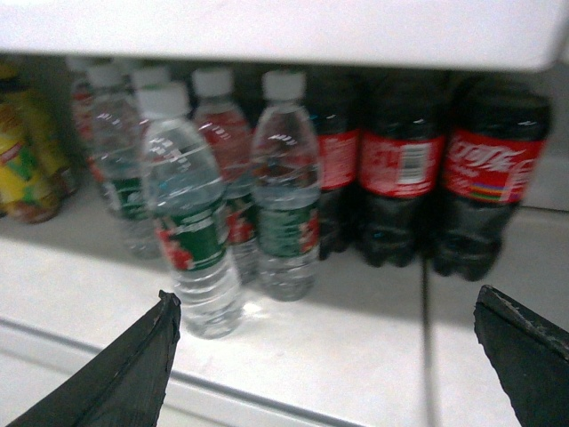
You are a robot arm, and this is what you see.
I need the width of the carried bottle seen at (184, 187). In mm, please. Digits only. 53
